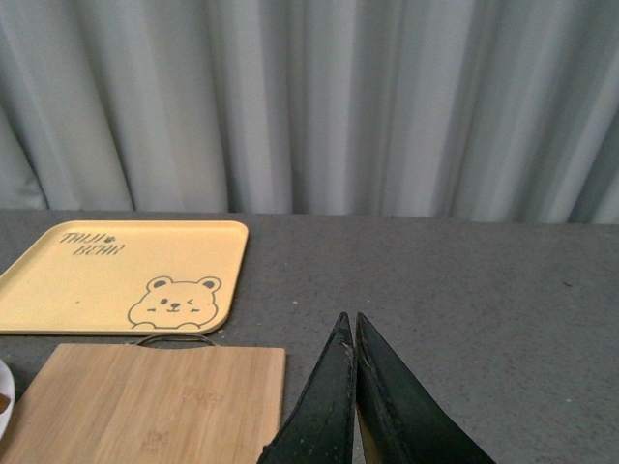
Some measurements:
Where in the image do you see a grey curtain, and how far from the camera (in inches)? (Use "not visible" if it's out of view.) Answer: <309, 97>, 23.0 in
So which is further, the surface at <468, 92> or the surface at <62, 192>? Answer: It would be the surface at <62, 192>.
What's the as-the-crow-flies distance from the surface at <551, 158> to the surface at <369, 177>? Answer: Around 11.4 in, point to point.
